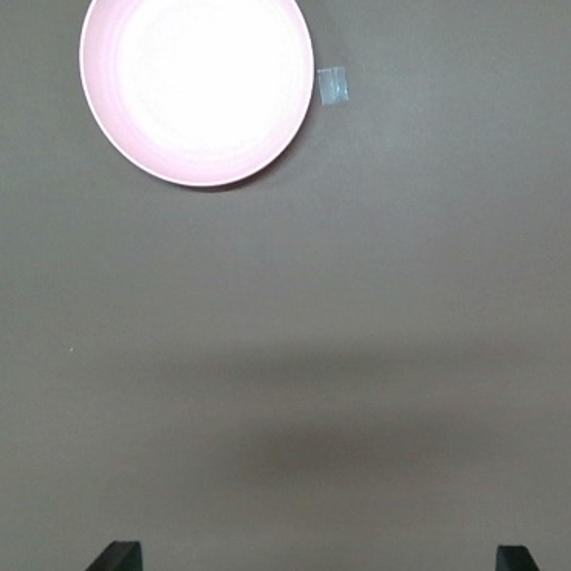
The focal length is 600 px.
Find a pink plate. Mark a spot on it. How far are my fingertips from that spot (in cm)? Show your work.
Where the fingertips would meet: at (321, 556), depth ≈ 16.4 cm
Pink plate: at (194, 45), depth ≈ 52.0 cm
Forward = object depth − fingertip depth = 52.0 − 16.4 = 35.6 cm
Right of the fingertips ≈ -13.4 cm
Down from the fingertips ≈ -31.0 cm
Straight-line distance = √(forward² + right² + down²) = √(35.6² + (-13.4)² + (-31.0)²) = 49.1 cm
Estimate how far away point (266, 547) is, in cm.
61.6
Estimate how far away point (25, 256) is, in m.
0.558
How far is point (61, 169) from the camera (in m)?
0.543
